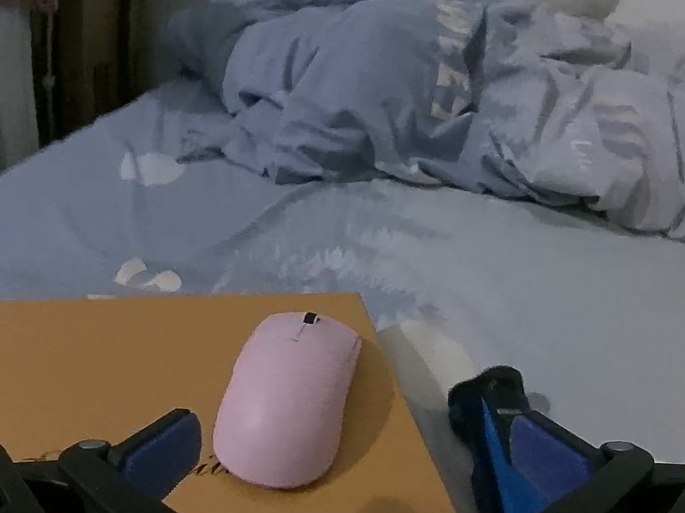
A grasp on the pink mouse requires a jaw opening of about 6.0 centimetres.
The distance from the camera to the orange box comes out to 23.8 centimetres.
